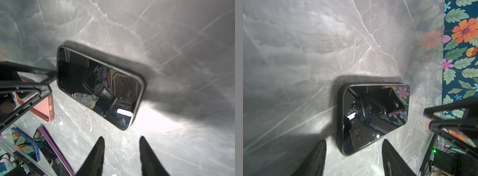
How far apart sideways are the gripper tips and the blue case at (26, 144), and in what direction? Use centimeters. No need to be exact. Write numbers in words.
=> left: thirty-one centimetres
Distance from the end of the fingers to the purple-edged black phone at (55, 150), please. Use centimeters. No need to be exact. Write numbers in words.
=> twenty-four centimetres
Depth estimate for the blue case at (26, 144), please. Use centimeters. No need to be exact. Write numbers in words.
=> thirty-three centimetres
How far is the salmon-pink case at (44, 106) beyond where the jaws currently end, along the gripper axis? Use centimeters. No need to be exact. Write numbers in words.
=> thirteen centimetres
